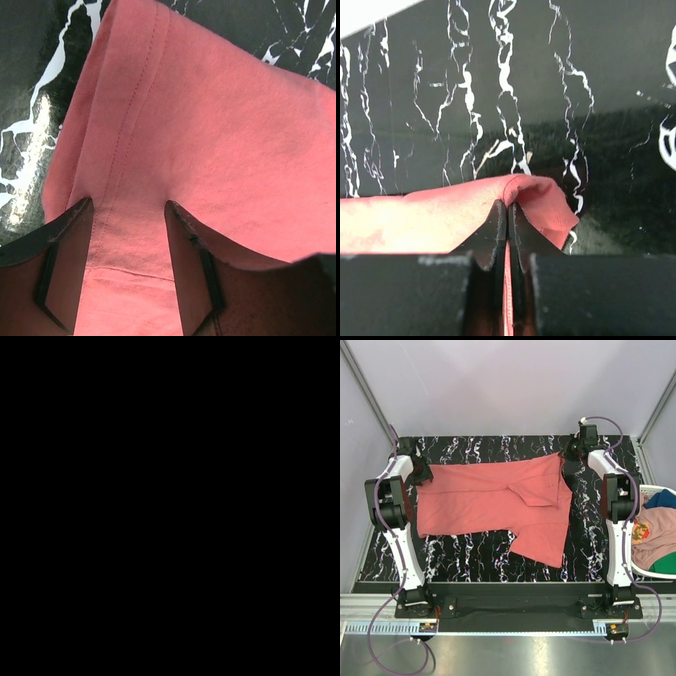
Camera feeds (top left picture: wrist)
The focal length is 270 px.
Check whether the cloth near (200, 120) sits less than 100 mm away from the jaw tips. True or false? true
